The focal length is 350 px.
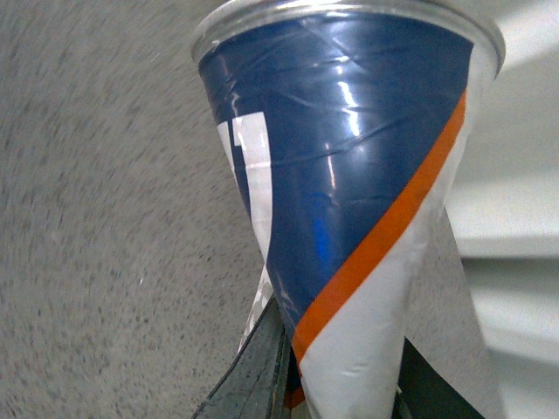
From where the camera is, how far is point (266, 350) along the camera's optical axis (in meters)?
0.069

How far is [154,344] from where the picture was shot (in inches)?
8.46

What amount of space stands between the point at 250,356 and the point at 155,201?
0.178 meters

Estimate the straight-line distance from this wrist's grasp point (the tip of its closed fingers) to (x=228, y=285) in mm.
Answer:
154

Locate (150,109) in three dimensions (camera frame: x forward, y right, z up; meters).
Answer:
(0.231, -0.086, 0.070)

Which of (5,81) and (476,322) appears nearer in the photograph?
(5,81)

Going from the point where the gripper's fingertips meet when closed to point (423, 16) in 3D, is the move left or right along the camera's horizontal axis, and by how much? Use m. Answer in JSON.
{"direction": "right", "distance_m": 0.019}

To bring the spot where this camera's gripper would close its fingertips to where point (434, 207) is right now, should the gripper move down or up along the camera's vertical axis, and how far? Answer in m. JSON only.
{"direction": "up", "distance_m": 0.024}

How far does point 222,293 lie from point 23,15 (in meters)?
0.206

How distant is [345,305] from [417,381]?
2.0 cm

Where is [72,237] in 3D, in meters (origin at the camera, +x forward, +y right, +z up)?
(0.198, -0.119, -0.014)

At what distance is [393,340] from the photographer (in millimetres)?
62

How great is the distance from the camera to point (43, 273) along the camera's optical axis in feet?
0.619

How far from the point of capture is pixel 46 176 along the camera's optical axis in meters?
0.195

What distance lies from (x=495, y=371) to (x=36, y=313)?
477 mm

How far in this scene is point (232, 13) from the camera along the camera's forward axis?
70mm

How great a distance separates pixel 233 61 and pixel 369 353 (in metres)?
0.060

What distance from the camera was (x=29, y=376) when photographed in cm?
18.1

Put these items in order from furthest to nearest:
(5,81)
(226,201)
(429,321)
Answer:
1. (429,321)
2. (226,201)
3. (5,81)

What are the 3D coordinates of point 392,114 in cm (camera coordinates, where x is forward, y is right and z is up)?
(6.2, 2.0, 1.8)

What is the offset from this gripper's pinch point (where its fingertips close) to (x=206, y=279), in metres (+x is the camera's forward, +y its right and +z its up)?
(0.137, -0.058, -0.023)

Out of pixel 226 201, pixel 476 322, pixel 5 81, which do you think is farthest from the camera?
pixel 476 322

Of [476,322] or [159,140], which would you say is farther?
[476,322]

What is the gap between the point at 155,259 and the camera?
221 millimetres

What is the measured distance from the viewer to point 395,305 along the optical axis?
0.205ft

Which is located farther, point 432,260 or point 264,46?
point 432,260
